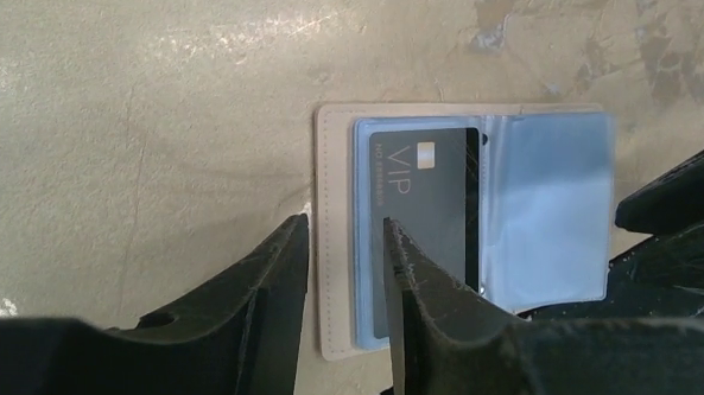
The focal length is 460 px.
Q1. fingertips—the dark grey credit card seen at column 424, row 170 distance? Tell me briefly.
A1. 2.2 in from the fingertips.

